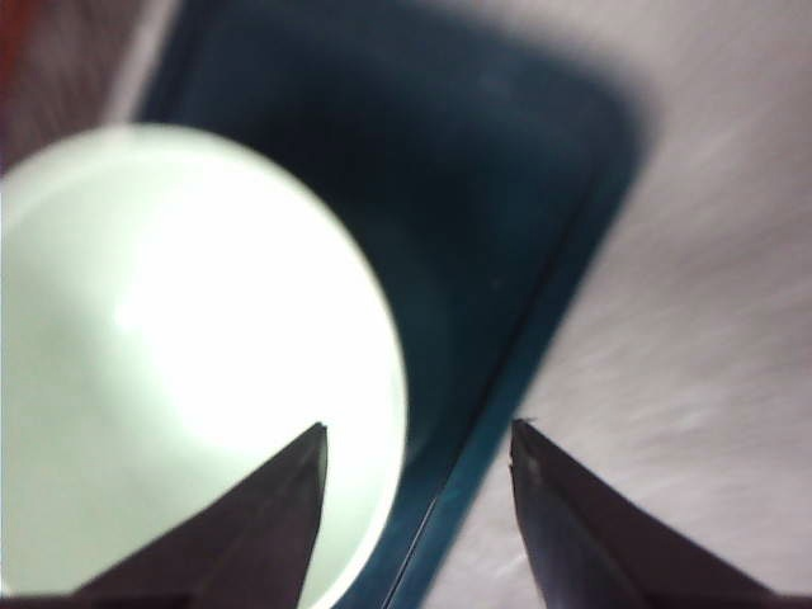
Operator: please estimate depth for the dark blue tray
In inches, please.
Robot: 7.5 inches
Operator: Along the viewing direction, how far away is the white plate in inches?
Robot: 7.3 inches
